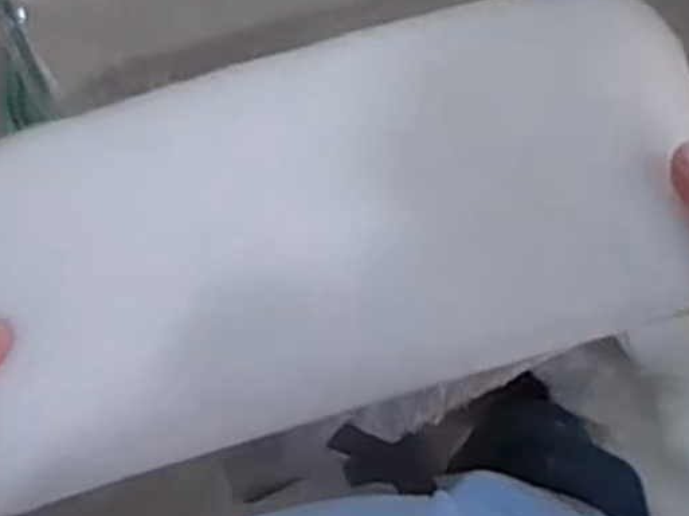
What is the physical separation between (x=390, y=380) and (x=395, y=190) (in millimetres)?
111

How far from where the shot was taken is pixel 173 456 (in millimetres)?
545

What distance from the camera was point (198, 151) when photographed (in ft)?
1.758

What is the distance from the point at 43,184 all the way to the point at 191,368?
0.436ft

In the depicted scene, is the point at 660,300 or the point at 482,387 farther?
the point at 482,387

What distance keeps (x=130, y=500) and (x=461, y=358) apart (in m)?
0.281

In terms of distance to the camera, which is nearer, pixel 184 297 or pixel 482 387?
pixel 184 297

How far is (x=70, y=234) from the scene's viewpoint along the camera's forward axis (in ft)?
1.737

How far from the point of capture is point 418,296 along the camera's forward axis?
1.813ft

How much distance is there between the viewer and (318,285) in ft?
1.811

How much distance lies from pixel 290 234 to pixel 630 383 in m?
0.667

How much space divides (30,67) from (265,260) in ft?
1.176

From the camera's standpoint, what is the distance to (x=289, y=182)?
1.785 ft

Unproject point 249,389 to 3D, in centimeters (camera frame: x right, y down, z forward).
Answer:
(-5.6, 7.6, 55.0)

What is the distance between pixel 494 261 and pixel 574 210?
0.052 m

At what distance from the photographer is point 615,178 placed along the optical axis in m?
0.533

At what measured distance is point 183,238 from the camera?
0.537 meters

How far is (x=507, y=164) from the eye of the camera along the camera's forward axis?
54.1 cm

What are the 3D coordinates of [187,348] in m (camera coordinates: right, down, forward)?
(-0.090, 0.052, 0.542)

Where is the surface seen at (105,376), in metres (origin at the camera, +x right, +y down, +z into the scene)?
(-0.135, 0.067, 0.534)
